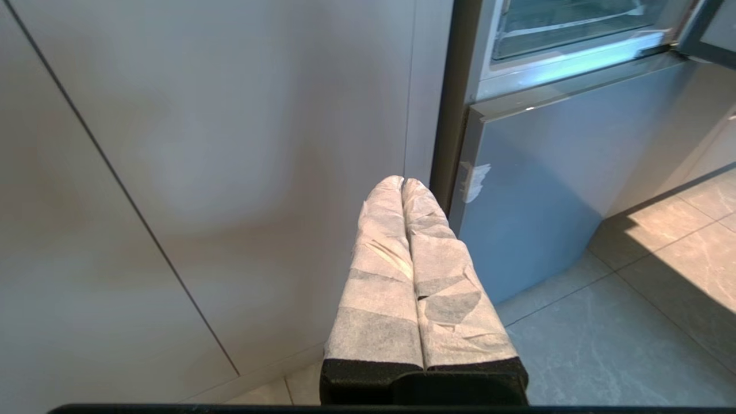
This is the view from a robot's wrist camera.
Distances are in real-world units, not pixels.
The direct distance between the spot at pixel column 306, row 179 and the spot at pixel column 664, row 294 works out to 54.4 inches.
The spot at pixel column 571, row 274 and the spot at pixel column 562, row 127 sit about 32.0 inches from each other.
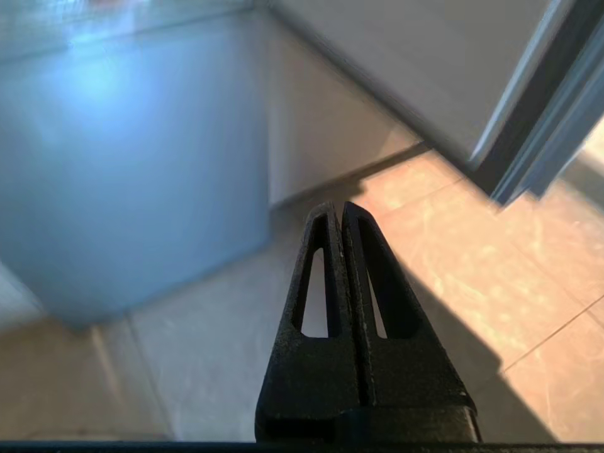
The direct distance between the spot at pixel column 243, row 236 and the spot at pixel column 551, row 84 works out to 38.3 inches.
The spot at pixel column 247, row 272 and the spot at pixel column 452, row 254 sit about 27.0 inches from each other.
